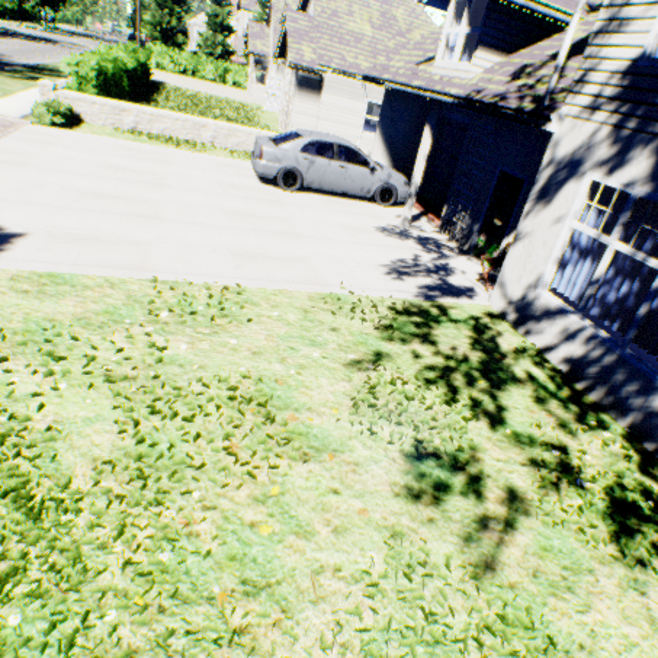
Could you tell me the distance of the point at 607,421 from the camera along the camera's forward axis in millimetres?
6038

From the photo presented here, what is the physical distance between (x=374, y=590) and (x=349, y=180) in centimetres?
1217

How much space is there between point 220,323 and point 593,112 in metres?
6.35

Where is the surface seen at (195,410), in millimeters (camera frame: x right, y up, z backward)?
(-1332, -823, -4872)

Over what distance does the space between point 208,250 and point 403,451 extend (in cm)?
547

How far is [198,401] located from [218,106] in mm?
27870

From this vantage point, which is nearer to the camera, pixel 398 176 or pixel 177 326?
pixel 177 326

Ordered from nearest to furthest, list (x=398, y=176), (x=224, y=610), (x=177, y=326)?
(x=224, y=610) < (x=177, y=326) < (x=398, y=176)

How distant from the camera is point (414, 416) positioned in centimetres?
542

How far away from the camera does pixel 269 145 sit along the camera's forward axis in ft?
42.9

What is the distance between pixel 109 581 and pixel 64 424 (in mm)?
1688

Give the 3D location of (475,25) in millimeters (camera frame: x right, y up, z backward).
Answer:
(3504, 7197, -10727)

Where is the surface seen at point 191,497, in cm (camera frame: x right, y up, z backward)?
(-112, -139, -395)

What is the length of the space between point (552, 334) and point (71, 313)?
6942 millimetres

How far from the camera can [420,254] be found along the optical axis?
35.7ft

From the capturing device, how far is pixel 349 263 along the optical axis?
9431mm

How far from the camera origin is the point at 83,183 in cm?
1054

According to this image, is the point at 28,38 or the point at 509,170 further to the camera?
the point at 28,38

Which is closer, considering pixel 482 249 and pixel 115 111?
pixel 482 249

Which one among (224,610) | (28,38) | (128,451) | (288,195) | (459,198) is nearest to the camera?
(224,610)

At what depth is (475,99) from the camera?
931cm

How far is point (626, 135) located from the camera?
613 centimetres

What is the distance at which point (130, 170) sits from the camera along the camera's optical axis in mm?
12188
